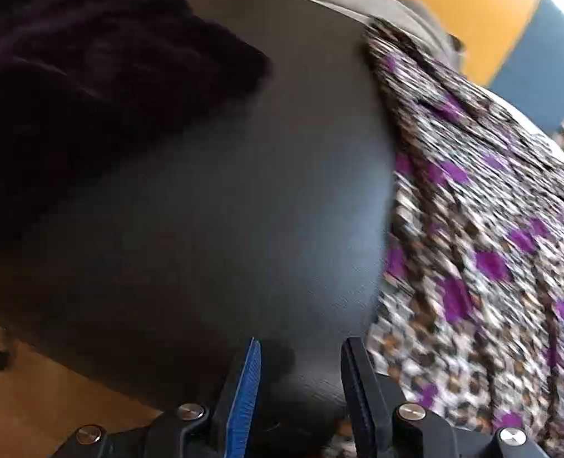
1. Report the depth value at the spot at (543, 248). Give it in m.
0.248
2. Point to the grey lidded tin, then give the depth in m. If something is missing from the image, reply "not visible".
not visible
3. Give a pixel on the dark bench, and its distance along the optical axis in m. If something is missing from the image, reply "not visible".
(195, 229), 0.152 m
